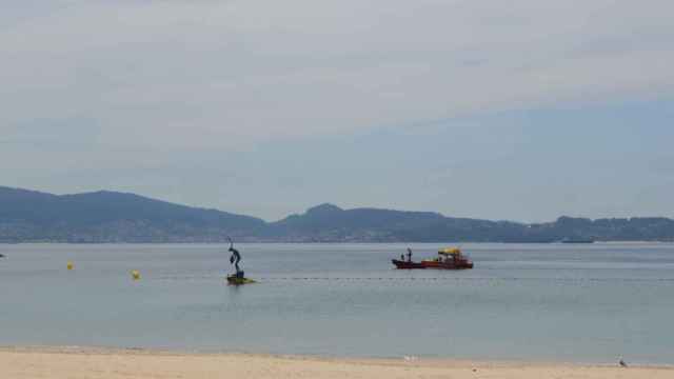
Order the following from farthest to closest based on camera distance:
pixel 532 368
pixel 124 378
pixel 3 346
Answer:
1. pixel 3 346
2. pixel 532 368
3. pixel 124 378

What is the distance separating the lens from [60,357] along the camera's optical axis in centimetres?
3459

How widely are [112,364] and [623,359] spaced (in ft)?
72.5

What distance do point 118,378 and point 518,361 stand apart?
17.9m

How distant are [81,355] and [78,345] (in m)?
11.0

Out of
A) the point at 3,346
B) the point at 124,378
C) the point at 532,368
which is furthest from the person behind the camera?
the point at 3,346

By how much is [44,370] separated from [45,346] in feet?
47.0

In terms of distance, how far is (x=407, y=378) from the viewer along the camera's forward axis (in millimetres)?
29109

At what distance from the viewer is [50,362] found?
3222 cm

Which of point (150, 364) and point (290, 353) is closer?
point (150, 364)

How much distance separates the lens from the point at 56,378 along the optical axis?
2755cm

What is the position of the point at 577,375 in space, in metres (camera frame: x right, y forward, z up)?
(7.63, 30.88, -5.89)

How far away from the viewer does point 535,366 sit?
3497 cm

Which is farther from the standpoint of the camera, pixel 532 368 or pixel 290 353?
pixel 290 353

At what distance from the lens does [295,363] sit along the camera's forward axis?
3331cm

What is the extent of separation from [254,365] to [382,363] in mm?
5368

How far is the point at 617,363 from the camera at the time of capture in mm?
38656

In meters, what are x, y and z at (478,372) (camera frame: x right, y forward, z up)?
(4.64, 31.91, -5.99)

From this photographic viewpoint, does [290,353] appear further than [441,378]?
Yes

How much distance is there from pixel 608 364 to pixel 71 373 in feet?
67.4

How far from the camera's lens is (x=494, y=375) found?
3106 cm

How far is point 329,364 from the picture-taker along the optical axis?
3362 centimetres

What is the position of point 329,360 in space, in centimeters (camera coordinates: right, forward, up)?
(-30, 3650, -642)
